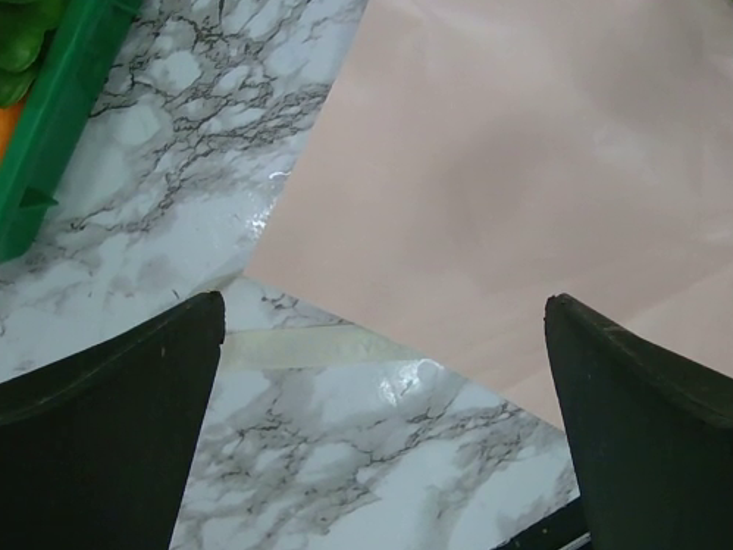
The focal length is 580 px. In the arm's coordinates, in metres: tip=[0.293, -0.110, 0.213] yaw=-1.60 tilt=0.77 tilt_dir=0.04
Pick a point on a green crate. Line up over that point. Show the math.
Green crate: pixel (6, 218)
Where the gripper would land: (417, 230)
Offset right in the picture ≈ -0.216 m
Offset up in the picture ≈ 0.011 m
Picture right, in the arm's axes = (cos(yaw), sin(yaw)) = (cos(-1.60), sin(-1.60)) = (-0.029, -1.000)
Picture up, in the arm's axes = (-sin(yaw), cos(yaw)) = (1.000, -0.029)
Move = offset right × picture right + offset up × picture up = -0.216 × (-0.029, -1.000) + 0.011 × (1.000, -0.029) = (0.017, 0.216) m
Goal = tip + move = (0.293, -0.110) + (0.017, 0.216) = (0.310, 0.106) m
Distance to move = √(0.017² + 0.216²) = 0.217 m
Lined up to begin with (within 0.02 m)? 0.217 ≥ 0.02, so no
